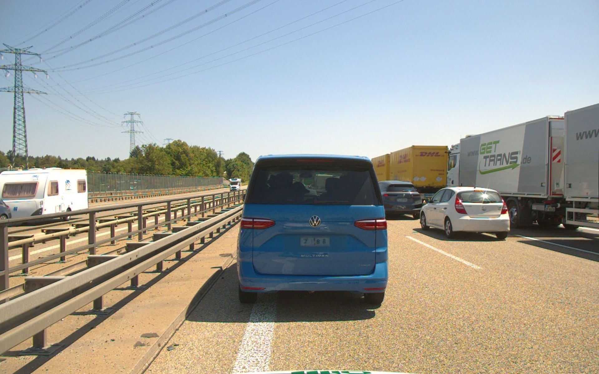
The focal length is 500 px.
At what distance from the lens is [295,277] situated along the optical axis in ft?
19.1

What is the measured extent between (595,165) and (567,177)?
125 centimetres

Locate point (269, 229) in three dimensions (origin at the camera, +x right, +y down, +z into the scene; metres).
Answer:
(-0.40, 0.50, 5.80)

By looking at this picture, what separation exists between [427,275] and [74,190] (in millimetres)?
21897

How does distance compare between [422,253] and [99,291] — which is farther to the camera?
[422,253]

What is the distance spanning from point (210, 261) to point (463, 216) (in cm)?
813

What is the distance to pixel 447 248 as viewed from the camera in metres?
12.4

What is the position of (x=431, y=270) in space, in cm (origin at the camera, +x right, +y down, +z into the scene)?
(230, 149, 913)

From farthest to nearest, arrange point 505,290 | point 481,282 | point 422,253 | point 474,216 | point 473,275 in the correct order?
1. point 474,216
2. point 422,253
3. point 473,275
4. point 481,282
5. point 505,290

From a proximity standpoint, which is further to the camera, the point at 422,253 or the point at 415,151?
the point at 415,151

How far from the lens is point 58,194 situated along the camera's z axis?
79.7 ft

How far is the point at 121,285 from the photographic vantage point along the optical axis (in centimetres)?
529

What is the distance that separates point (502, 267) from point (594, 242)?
6.01 m

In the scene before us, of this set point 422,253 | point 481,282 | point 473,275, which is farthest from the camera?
point 422,253

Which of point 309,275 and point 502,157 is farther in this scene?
point 502,157

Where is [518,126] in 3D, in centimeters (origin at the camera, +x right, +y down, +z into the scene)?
(769, -198, 1805)

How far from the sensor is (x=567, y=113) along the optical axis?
49.0ft

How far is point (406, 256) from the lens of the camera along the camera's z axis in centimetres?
1104

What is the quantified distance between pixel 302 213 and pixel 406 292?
2.34 metres

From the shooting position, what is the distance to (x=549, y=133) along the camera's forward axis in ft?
52.6

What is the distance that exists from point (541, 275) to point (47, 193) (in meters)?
22.8

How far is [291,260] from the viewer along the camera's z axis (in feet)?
19.0

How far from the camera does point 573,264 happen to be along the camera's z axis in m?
9.94
